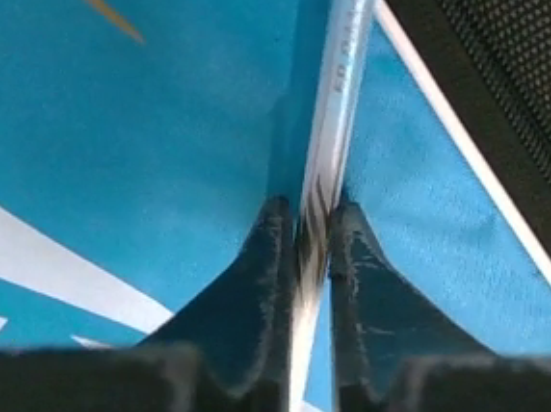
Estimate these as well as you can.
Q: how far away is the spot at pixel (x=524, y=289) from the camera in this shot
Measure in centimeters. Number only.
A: 15.6
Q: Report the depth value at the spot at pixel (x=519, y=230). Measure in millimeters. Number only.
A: 148
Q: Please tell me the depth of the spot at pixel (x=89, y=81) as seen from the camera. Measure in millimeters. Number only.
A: 138
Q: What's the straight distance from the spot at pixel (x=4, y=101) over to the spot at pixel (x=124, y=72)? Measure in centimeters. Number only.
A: 2.4
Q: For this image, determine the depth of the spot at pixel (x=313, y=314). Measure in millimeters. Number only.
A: 103
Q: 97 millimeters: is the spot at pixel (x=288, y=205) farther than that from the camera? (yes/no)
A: Yes
